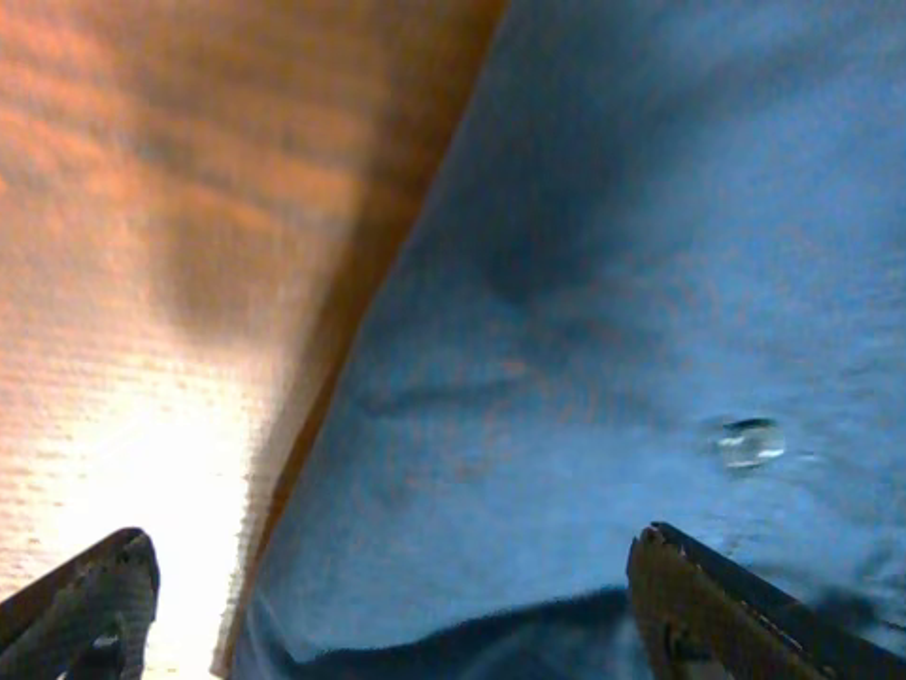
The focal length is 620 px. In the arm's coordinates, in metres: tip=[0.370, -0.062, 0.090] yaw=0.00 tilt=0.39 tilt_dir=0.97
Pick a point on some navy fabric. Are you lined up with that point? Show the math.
Navy fabric: pixel (699, 255)
Spot straight below the gripper: (318, 407)
Gap right in the picture ≈ 0.124 m
Gap up in the picture ≈ 0.049 m
Picture right, in the arm's axes = (cos(yaw), sin(yaw)) = (cos(0.00), sin(0.00)) = (1.000, 0.000)
Picture up, in the arm's axes = (-sin(yaw), cos(yaw)) = (0.000, 1.000)
Move = gap right × picture right + gap up × picture up = 0.124 × (1.000, 0.000) + 0.049 × (0.000, 1.000) = (0.124, 0.049) m
New position = tip + move = (0.370, -0.062) + (0.124, 0.049) = (0.494, -0.013) m
Distance to move = √(0.124² + 0.049²) = 0.133 m
Lined up (within 0.02 m)? 0.133 ≥ 0.02, so no
